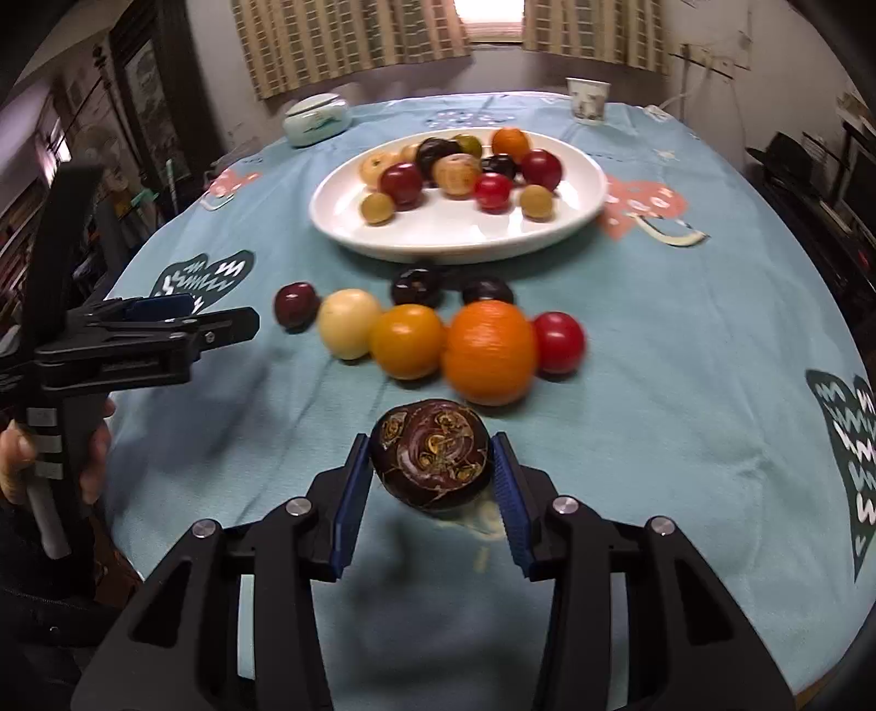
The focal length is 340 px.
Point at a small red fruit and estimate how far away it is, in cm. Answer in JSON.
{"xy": [561, 339], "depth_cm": 14.6}
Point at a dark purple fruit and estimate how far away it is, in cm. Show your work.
Position in the image: (430, 448)
Edges: (375, 470), (488, 441)
Span in pixels = √((488 - 375)² + (470 - 441)²) = 117 px
Actual span ≈ 3.9 cm
Distance from the camera = focal length · actual span / span in pixels = 340 · 3.9 / 117 = 11.3 cm
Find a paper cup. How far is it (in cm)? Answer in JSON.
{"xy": [588, 94], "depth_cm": 37.1}
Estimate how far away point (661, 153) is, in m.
0.312
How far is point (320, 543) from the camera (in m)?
0.065
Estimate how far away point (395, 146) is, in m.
0.324
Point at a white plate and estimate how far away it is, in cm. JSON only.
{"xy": [445, 231], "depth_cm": 24.3}
